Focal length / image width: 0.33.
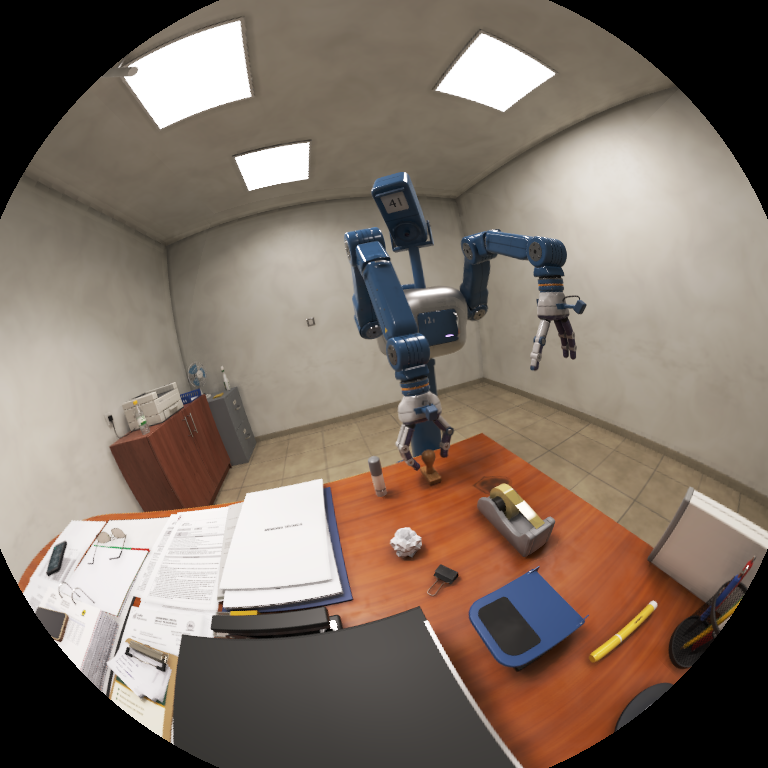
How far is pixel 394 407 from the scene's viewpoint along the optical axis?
3.062m

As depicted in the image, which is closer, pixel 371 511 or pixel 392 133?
pixel 371 511

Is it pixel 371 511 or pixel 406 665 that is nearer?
pixel 406 665

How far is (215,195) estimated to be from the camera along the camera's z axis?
1.449 m

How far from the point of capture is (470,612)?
0.587 ft

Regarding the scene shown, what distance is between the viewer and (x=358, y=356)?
281.1 centimetres

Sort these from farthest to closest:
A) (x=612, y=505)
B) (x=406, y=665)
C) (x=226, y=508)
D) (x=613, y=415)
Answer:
(x=613, y=415) → (x=612, y=505) → (x=226, y=508) → (x=406, y=665)

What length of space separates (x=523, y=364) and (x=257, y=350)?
2.935 m

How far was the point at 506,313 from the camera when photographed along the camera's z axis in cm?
256.6

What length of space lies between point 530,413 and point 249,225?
3.588 metres

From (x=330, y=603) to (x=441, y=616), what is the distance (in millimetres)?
163

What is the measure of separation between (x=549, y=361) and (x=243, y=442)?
3189 mm

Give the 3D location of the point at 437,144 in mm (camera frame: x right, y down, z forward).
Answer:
(458, -2050, 1426)

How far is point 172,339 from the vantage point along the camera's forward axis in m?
2.054

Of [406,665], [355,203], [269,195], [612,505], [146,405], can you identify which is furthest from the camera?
[355,203]

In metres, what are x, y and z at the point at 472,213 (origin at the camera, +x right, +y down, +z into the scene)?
(1.094, -2.108, 2.485)

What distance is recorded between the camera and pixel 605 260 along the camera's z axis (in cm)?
121.4

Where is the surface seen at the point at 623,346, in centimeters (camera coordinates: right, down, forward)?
(182.2, -28.5, 128.4)

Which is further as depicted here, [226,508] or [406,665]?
[226,508]

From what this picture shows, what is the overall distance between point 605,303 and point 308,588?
2324mm

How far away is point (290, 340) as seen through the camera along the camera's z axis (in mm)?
2566

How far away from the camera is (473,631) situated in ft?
0.645

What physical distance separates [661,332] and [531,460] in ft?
4.490
